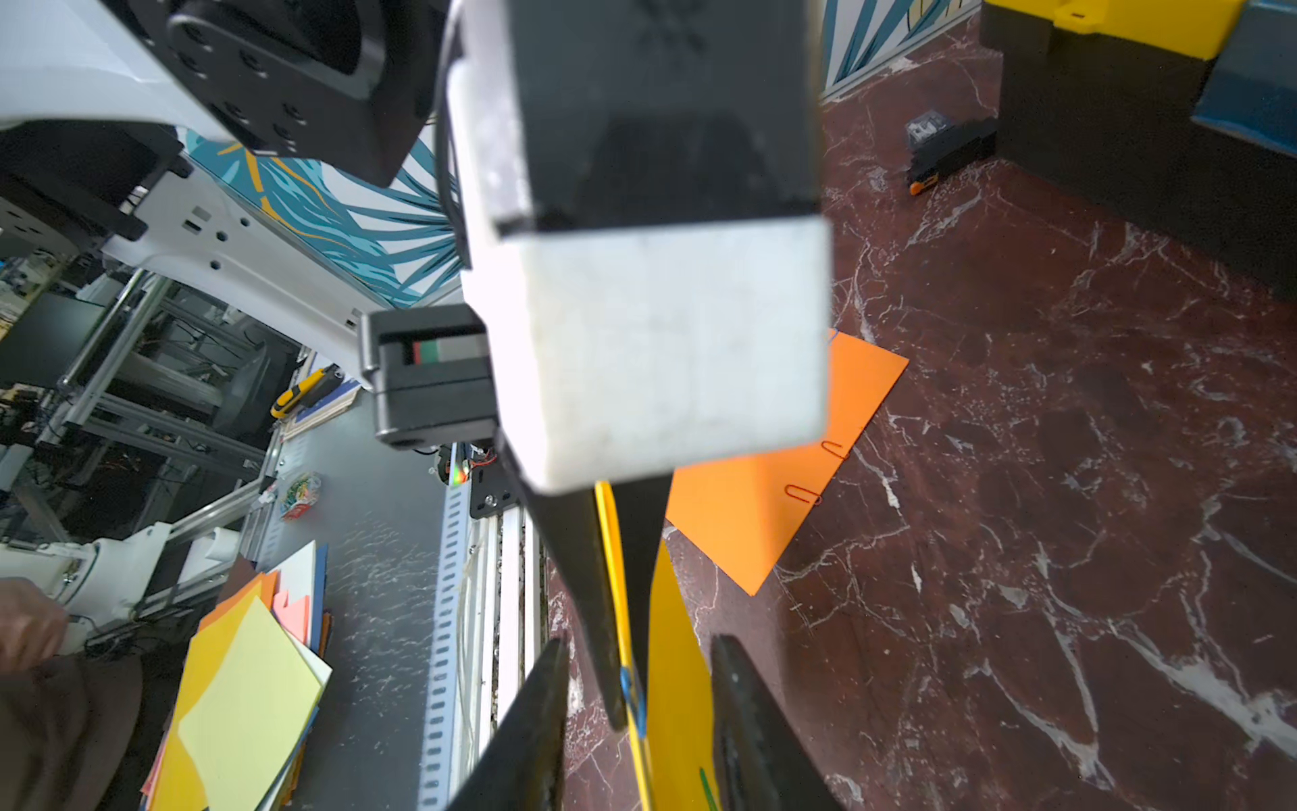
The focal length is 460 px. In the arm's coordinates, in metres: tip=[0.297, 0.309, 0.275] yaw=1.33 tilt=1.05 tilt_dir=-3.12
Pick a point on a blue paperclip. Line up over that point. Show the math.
Blue paperclip: at (631, 690)
Going straight down, the gripper lands at: (804, 679)
Gap right in the image ≈ -0.013 m
Gap up in the image ≈ -0.005 m
Image right, in the arm's axes = (cos(yaw), sin(yaw)) = (cos(1.33), sin(1.33)) = (0.238, 0.971)
Image up, in the arm's axes = (-sin(yaw), cos(yaw)) = (-0.971, 0.238)
Move = gap right · image right + gap up · image up = -0.013 · (0.238, 0.971) + (-0.005) · (-0.971, 0.238) = (0.002, -0.014) m
Target = tip + move = (0.297, 0.309) + (0.002, -0.014) = (0.299, 0.295) m
Length of the move = √(0.002² + (-0.014)²) = 0.014 m
Already lined up (within 0.02 m)? 0.014 < 0.02, so yes
